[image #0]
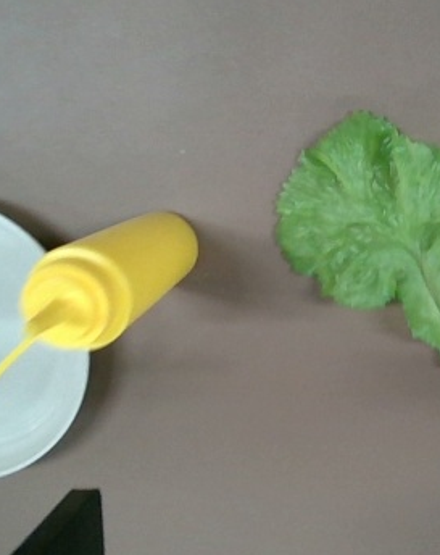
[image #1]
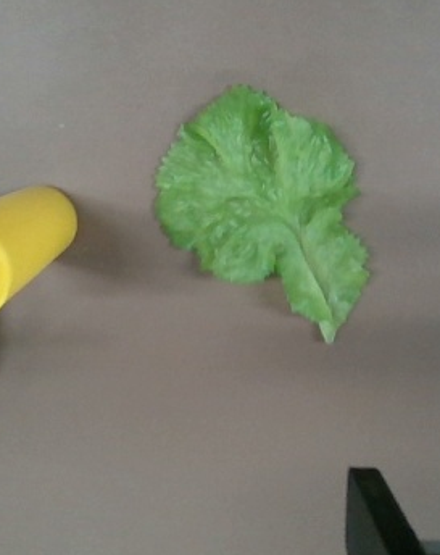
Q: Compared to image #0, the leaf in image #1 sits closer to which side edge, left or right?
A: Left.
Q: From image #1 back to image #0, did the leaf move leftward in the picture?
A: No.
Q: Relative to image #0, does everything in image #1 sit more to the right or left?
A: Left.
